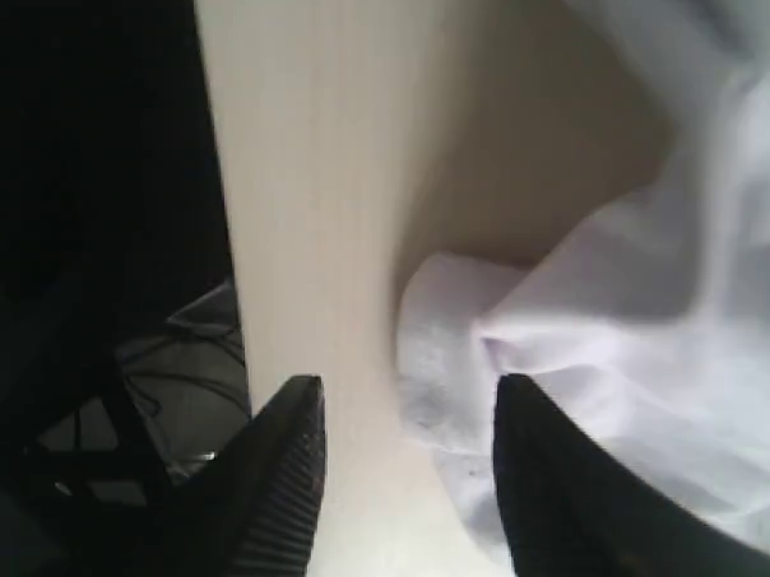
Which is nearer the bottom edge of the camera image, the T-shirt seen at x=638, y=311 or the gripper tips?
the gripper tips
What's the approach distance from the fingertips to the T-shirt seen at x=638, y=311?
8.2 centimetres
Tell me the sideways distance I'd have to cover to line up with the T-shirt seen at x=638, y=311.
right 7.4 centimetres
